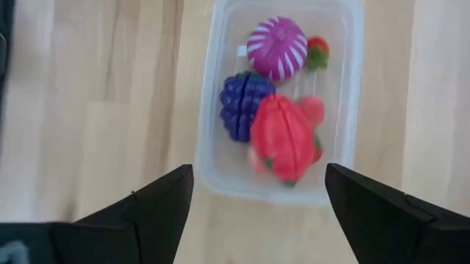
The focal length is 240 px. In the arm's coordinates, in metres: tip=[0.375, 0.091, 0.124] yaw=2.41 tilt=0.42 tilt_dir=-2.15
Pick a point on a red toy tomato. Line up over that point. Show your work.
Red toy tomato: pixel (286, 150)
Going straight down, the gripper lands at: (255, 161)
Gap right in the image ≈ 0.023 m
Gap up in the image ≈ 0.010 m
Image right, in the arm's axes = (cos(yaw), sin(yaw)) = (cos(2.41), sin(2.41)) = (-0.744, 0.668)
Image up, in the arm's axes = (-sin(yaw), cos(yaw)) = (-0.668, -0.744)
Move = gap right · image right + gap up · image up = 0.023 · (-0.744, 0.668) + 0.010 · (-0.668, -0.744) = (-0.024, 0.008) m
New position = tip + move = (0.375, 0.091) + (-0.024, 0.008) = (0.351, 0.099) m
Length of the move = √((-0.024)² + 0.008²) = 0.025 m
Lined up before moving (within 0.02 m)? 0.025 ≥ 0.02, so no
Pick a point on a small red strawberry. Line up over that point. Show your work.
Small red strawberry: pixel (319, 48)
Going straight down, the gripper lands at: (255, 161)
Gap right in the image ≈ 0.059 m
Gap up in the image ≈ 0.103 m
Image right, in the arm's axes = (cos(yaw), sin(yaw)) = (cos(2.41), sin(2.41)) = (-0.744, 0.668)
Image up, in the arm's axes = (-sin(yaw), cos(yaw)) = (-0.668, -0.744)
Move = gap right · image right + gap up · image up = 0.059 · (-0.744, 0.668) + 0.103 · (-0.668, -0.744) = (-0.113, -0.037) m
New position = tip + move = (0.375, 0.091) + (-0.113, -0.037) = (0.262, 0.054) m
Length of the move = √((-0.113)² + (-0.037)²) = 0.119 m
Lined up before moving (within 0.02 m)? 0.119 ≥ 0.02, so no
